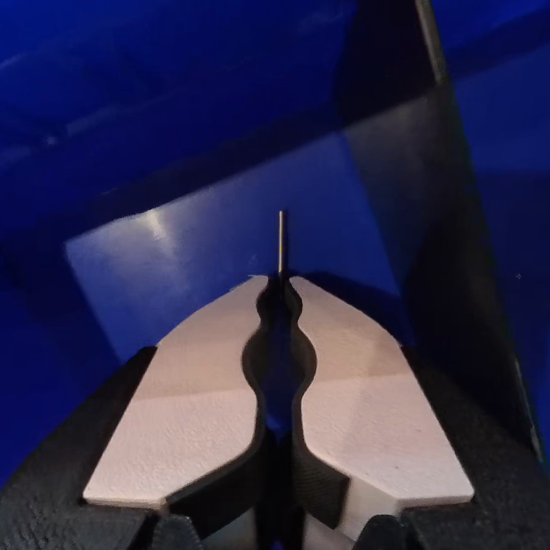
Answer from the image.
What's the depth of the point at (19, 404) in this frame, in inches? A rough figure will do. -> Roughly 5 inches.
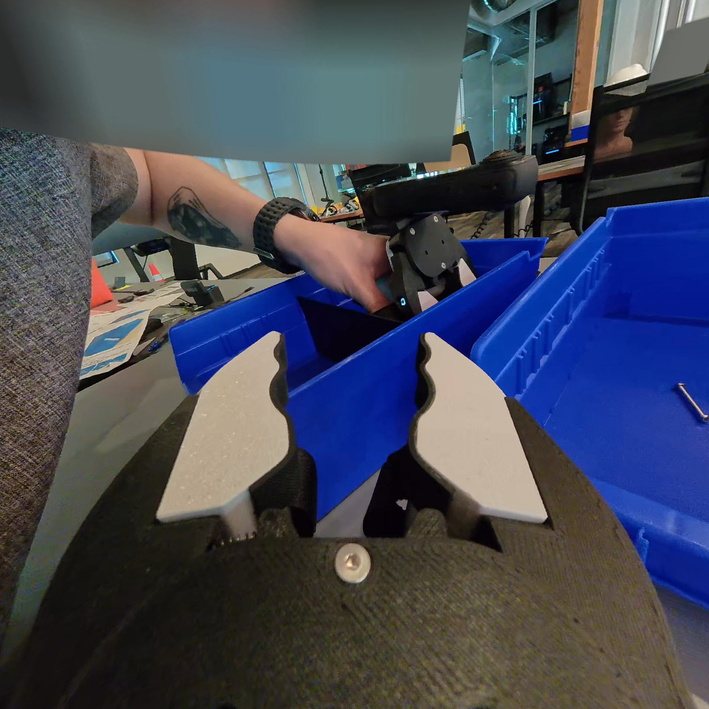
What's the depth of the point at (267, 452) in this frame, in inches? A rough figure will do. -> Roughly 3 inches.
